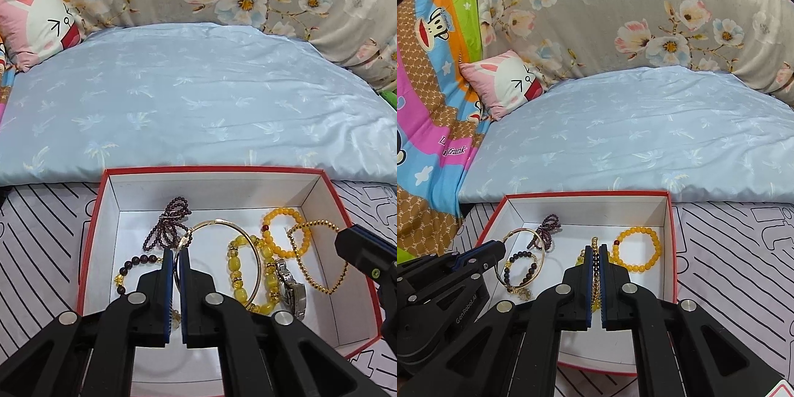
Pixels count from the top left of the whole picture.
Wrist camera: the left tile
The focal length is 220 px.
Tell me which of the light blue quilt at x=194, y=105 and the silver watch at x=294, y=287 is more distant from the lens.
light blue quilt
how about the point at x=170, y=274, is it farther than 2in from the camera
Yes
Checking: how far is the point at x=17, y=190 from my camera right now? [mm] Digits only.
235
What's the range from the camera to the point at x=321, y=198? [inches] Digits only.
8.8
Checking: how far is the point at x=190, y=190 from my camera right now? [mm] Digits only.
222
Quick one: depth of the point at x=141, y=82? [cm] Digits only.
36.3
